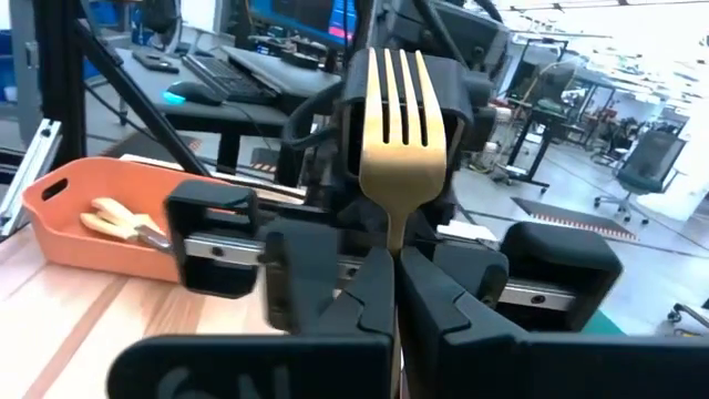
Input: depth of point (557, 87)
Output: Approximately 425.7 cm.
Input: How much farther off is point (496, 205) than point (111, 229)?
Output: Approximately 321.7 cm.
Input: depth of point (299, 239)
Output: Approximately 13.5 cm.
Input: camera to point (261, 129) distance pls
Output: Approximately 89.4 cm.
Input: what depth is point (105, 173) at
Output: Approximately 46.9 cm.
